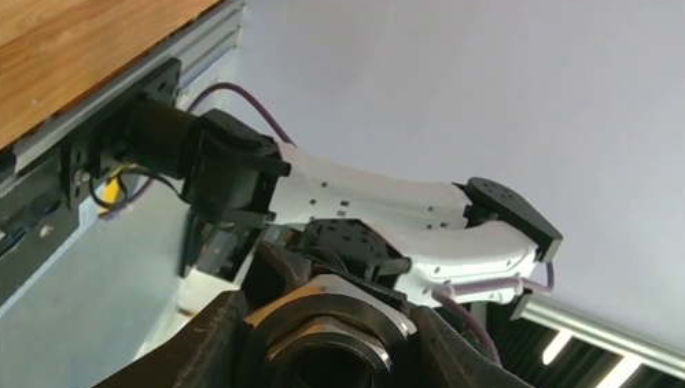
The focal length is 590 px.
The grey threaded nut-like fitting at (328,380) sits 4.6 inches from the camera.
Of the spot at pixel (246,329) and the spot at pixel (581,71), the one with the larger depth is the spot at pixel (581,71).
Between the grey threaded nut-like fitting at (328,380) and the spot at pixel (575,325), the distance is 35.2 inches.
